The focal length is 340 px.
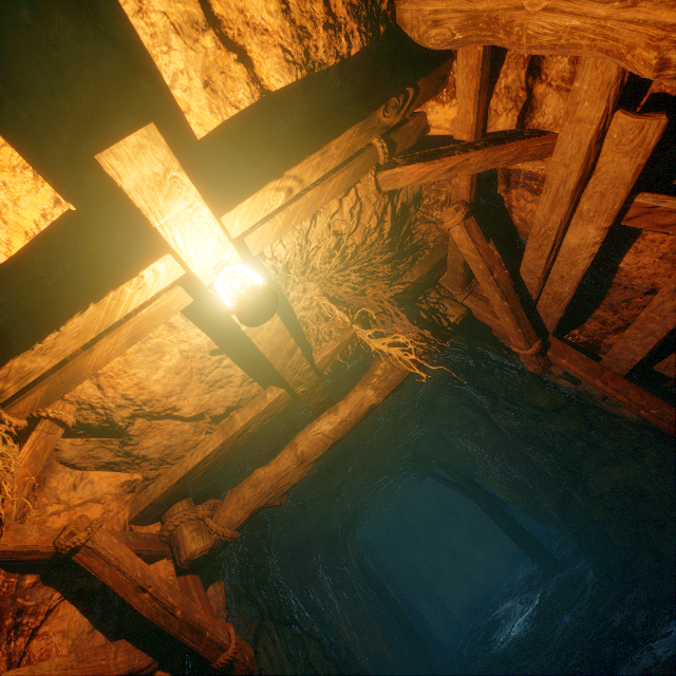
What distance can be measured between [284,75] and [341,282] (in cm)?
165

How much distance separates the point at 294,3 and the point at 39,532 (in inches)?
141

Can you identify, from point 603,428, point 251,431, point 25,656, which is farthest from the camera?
point 603,428

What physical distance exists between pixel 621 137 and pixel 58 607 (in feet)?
15.3

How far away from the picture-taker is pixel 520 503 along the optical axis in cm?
906

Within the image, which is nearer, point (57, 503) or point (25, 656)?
point (25, 656)

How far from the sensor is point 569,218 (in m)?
2.54

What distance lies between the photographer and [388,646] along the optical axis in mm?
8992

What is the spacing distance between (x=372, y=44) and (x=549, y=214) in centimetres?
175

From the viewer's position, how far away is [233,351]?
3.17 metres

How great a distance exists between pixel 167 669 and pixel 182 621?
1.69 feet

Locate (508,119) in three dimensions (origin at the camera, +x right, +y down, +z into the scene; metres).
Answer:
(1.23, -1.57, 2.43)

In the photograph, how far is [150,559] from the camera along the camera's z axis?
3.06 m

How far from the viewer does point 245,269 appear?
1.87 meters

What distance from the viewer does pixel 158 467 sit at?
10.6 ft

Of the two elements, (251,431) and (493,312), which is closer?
(251,431)

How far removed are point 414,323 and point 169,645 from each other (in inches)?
151

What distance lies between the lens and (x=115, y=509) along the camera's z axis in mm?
2939

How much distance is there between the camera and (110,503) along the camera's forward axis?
2.90 meters

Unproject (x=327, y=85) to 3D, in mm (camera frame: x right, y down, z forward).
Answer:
(-66, -1653, 2209)

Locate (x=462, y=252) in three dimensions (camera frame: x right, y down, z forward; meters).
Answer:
(1.16, -0.79, 3.16)

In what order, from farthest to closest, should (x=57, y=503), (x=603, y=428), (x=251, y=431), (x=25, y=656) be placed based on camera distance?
(x=603, y=428)
(x=251, y=431)
(x=57, y=503)
(x=25, y=656)

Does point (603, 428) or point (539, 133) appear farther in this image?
point (603, 428)
